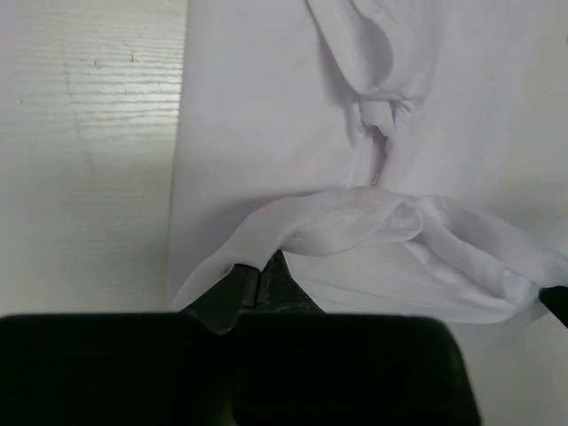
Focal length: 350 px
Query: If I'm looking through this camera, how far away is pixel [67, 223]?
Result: About 18.8 centimetres.
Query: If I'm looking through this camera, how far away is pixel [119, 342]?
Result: About 3.3 centimetres.
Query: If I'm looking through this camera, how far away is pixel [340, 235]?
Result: About 16.3 centimetres.
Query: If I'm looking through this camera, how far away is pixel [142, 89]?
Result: About 18.5 centimetres.
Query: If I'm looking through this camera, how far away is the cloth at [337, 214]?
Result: About 16.6 centimetres.
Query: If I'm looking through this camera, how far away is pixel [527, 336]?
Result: About 31.3 centimetres.
